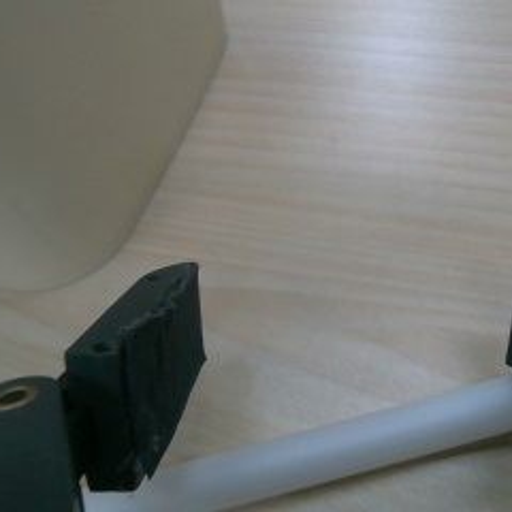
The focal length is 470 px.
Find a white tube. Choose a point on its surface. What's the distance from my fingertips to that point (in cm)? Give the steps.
Where the fingertips would meet: at (351, 282), depth ≈ 11.2 cm
White tube: at (231, 478), depth ≈ 8.1 cm
Ahead = object depth − fingertip depth = 8.1 − 11.2 = -3.1 cm
Right of the fingertips ≈ -2.3 cm
Down from the fingertips ≈ 3.3 cm
Straight-line distance = √(ahead² + right² + down²) = √((-3.1)² + (-2.3)² + 3.3²) = 5.1 cm
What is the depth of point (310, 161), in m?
0.152
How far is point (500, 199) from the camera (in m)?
0.138
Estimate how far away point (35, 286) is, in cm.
13.0
